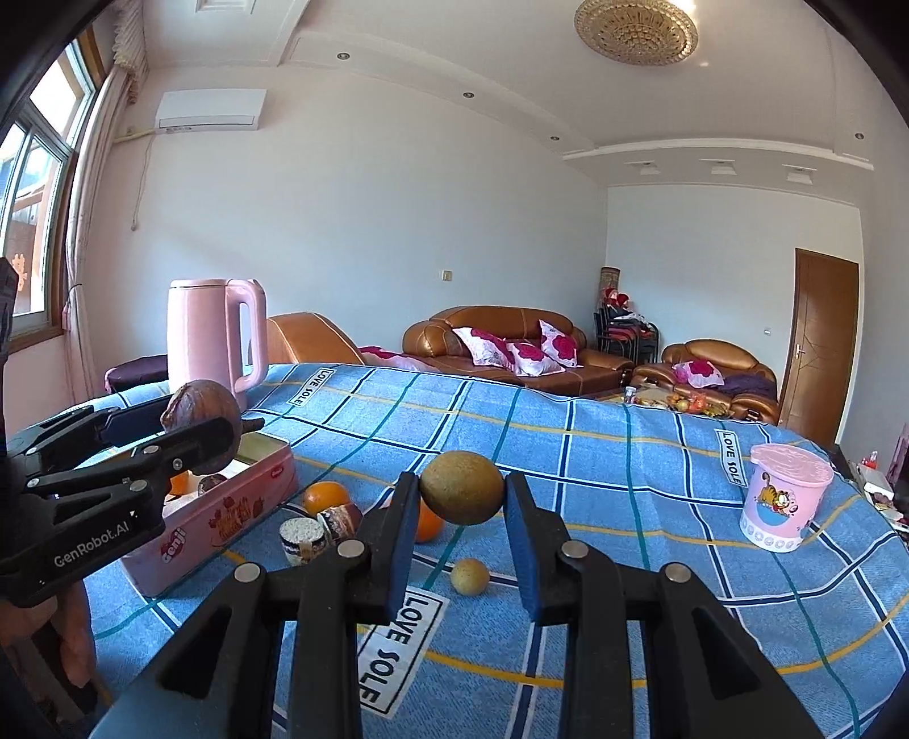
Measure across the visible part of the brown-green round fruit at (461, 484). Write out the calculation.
Physical size ≈ 2.6 cm
Edges: (461, 451), (461, 525)
Size in the image = 525 - 451 = 74 px
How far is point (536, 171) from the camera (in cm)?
317.4
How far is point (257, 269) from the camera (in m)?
1.971
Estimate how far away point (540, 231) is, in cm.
339.4
